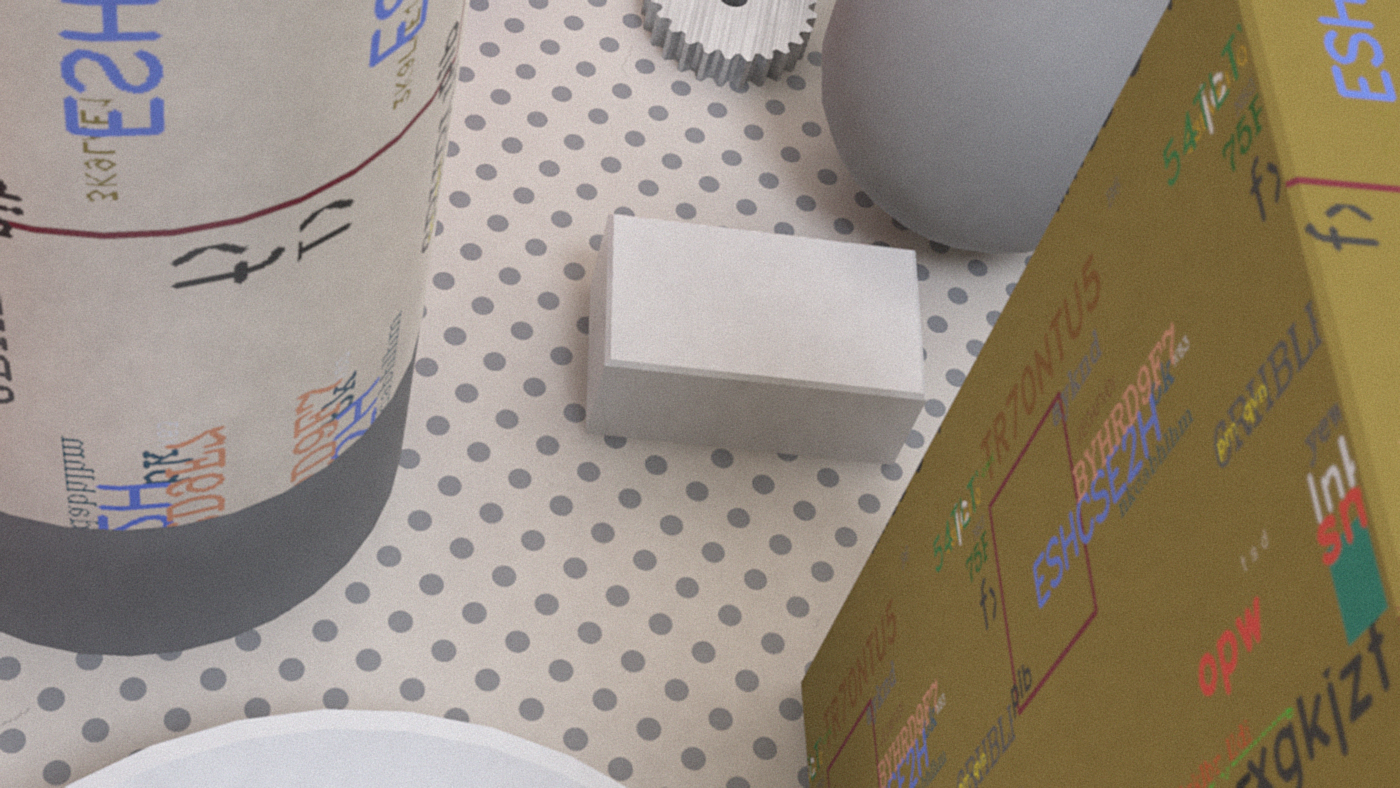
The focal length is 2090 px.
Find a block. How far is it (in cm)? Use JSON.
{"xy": [753, 341], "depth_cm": 35.2}
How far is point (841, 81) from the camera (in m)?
0.371
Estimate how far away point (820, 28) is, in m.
0.428
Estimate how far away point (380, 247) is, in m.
0.269
